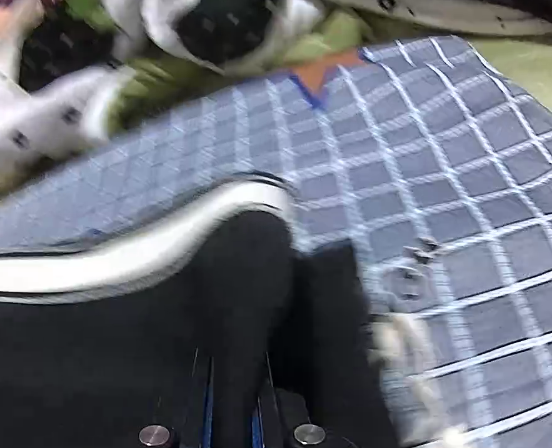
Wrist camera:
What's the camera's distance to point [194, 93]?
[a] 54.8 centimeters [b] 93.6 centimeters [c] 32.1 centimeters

a

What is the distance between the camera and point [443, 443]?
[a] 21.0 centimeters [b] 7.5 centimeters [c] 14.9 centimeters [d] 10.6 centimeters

c

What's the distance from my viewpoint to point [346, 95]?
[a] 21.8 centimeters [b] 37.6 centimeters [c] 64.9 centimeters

b

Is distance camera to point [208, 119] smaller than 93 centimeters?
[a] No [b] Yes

b

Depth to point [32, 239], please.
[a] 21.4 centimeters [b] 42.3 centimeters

b

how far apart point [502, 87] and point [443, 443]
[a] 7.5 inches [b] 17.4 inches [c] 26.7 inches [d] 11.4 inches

d

